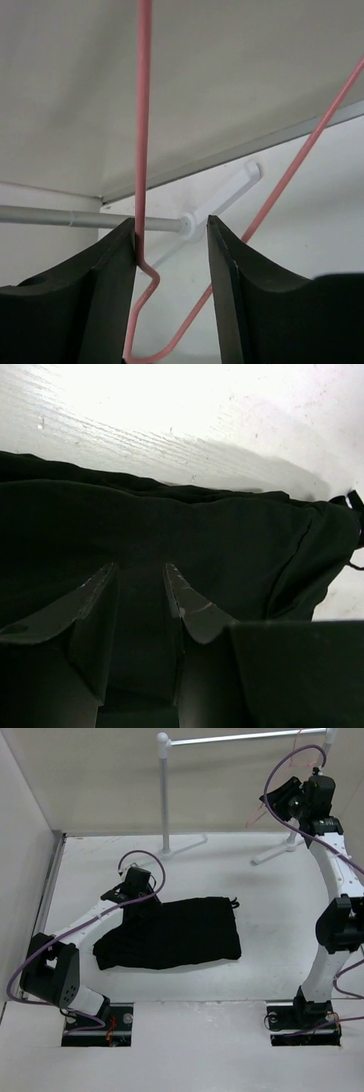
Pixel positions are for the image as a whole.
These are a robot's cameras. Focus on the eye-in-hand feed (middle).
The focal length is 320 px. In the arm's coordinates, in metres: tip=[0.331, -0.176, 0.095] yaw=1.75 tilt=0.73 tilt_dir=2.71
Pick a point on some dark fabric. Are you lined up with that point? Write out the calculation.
Dark fabric: at (56, 522)
Spot straight below the gripper: (109, 539)
Gap right in the image: about -0.030 m
Gap up in the image: about 0.015 m
Image right, in the arm's axes = (cos(yaw), sin(yaw)) = (cos(1.75), sin(1.75)) = (-0.178, 0.984)
Image up, in the arm's axes = (-sin(yaw), cos(yaw)) = (-0.984, -0.178)
Move = gap right * image right + gap up * image up = -0.030 * (-0.178, 0.984) + 0.015 * (-0.984, -0.178) = (-0.009, -0.032) m
New position = tip + move = (0.331, -0.176) + (-0.009, -0.032) = (0.322, -0.208) m
Distance to move = sqrt((-0.009)^2 + (-0.032)^2) = 0.033 m
Lined up (within 0.02 m)? 0.033 >= 0.02, so no
